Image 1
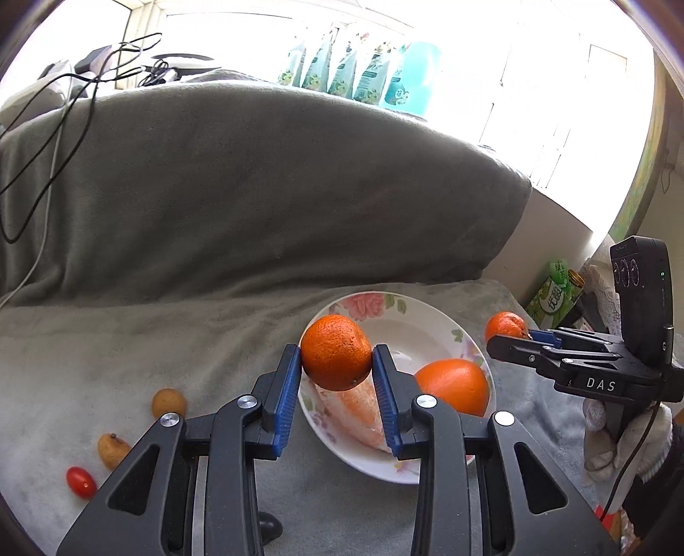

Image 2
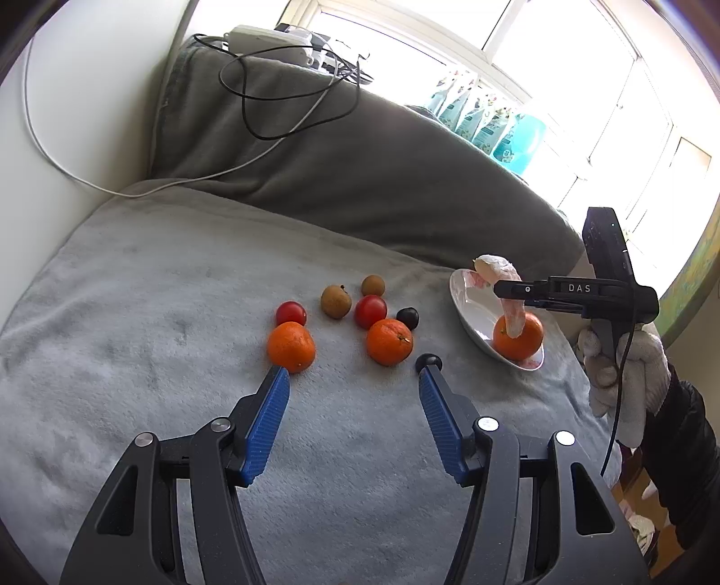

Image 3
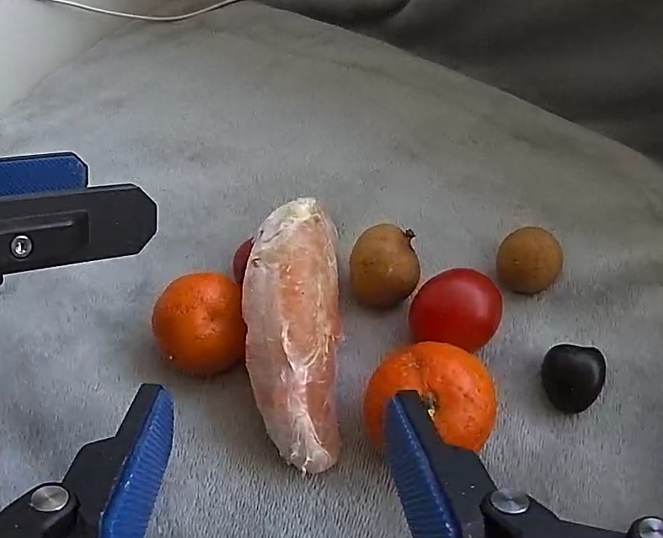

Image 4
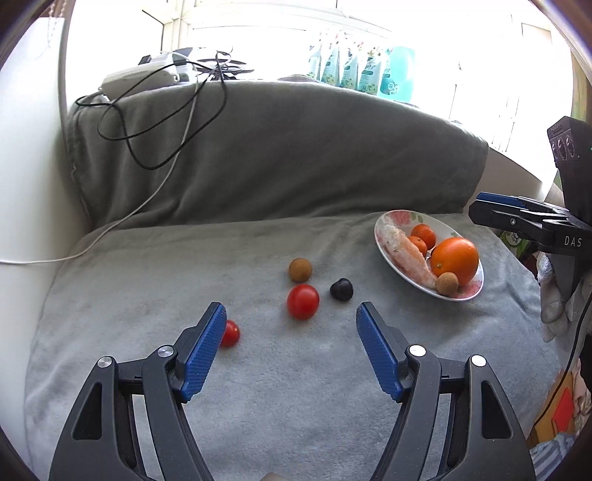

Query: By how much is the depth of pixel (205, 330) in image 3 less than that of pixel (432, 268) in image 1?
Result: 0.192 m
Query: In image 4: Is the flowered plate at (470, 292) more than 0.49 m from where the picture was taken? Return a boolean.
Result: false
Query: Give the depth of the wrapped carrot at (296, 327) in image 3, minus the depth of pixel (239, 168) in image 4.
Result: -0.149 m
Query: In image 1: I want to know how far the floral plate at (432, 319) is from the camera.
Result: 0.256 m
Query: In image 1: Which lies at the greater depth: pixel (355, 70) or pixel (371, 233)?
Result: pixel (355, 70)
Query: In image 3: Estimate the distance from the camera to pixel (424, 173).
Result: 0.237 m
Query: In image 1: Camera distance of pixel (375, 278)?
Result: 0.331 m
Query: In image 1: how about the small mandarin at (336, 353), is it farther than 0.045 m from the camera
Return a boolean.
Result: true
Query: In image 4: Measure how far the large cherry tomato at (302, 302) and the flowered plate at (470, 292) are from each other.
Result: 0.210 m
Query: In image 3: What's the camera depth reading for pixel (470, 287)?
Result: 0.172 m
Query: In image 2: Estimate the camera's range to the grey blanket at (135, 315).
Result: 0.163 m
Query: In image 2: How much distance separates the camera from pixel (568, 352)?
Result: 0.438 m
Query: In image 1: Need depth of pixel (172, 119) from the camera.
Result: 0.145 m
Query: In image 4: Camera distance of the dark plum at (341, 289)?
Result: 0.226 m
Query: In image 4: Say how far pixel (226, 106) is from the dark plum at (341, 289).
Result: 0.260 m
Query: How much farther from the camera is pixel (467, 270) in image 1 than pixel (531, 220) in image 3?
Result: 0.183 m
